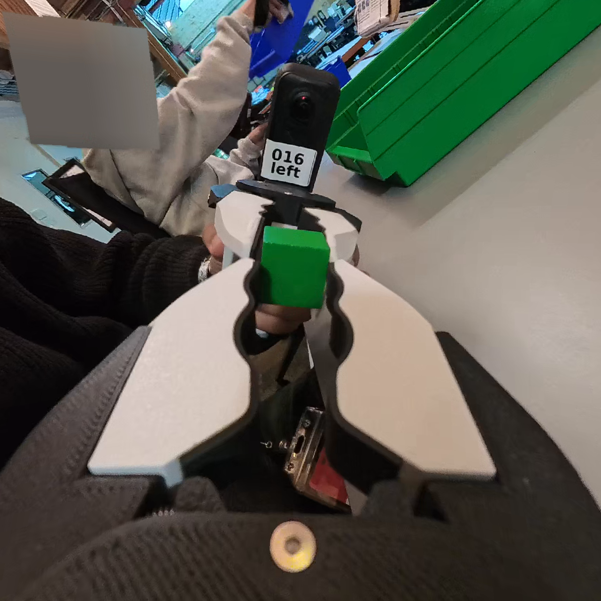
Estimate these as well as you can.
What's the camera's distance to the surface at [113, 373] (meters)?
0.08 m
Please tell me the depth of the surface at [426, 175] as seen from the camera. Give it in meters.
0.41 m
Does the surface at [418, 47] lie beyond 1 m of the camera? (Y/N)
N
What's the distance between the surface at [418, 47] and the surface at [163, 252] (meters)?
0.46 m
nearer the camera? the surface at [191, 173] or the surface at [129, 340]
The surface at [129, 340]
Guess how far the surface at [348, 234] is from the lens. Give it in meters.
0.20 m
